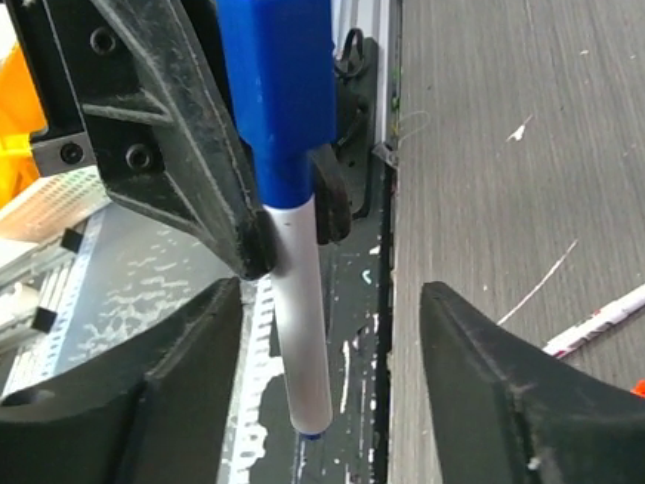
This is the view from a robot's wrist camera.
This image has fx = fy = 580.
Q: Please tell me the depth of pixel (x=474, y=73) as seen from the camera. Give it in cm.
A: around 44.6cm
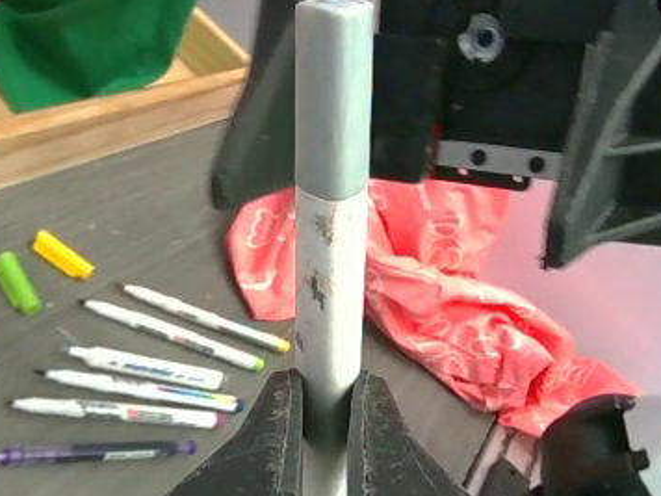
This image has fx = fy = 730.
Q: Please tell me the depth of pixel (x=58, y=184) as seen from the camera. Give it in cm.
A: around 52.8cm
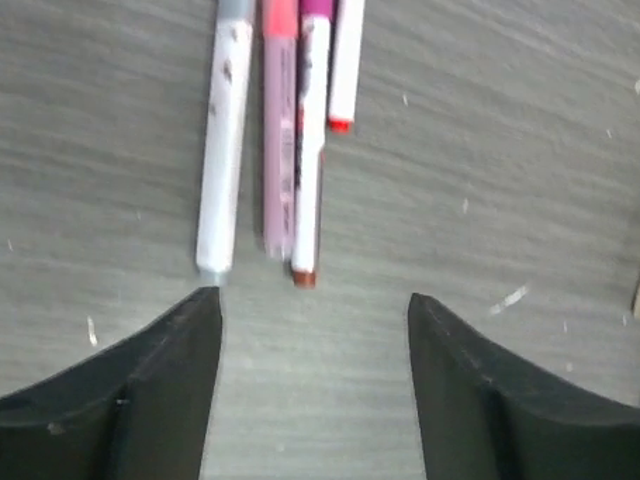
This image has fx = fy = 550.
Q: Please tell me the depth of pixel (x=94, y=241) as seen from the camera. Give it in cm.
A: around 19.1cm
